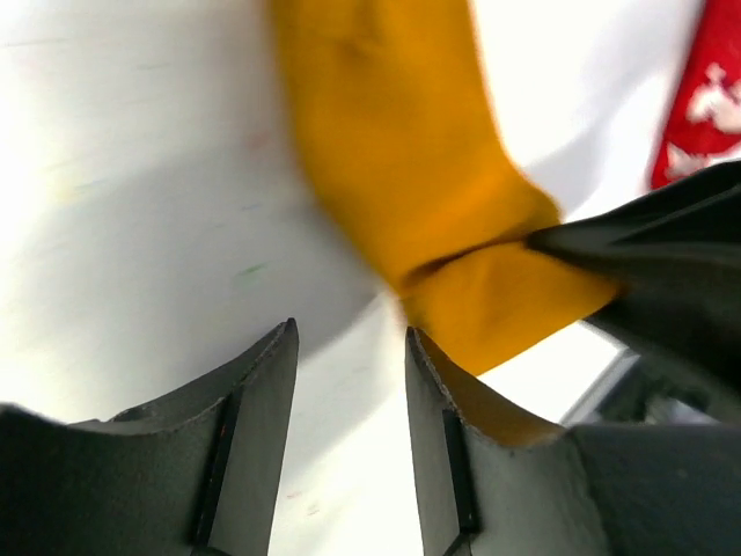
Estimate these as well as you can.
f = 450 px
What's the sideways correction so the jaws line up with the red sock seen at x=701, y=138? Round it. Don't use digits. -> Right: eight inches
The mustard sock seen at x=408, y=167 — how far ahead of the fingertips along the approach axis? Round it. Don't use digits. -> Two inches
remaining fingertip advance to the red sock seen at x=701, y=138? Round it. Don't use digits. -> Six inches
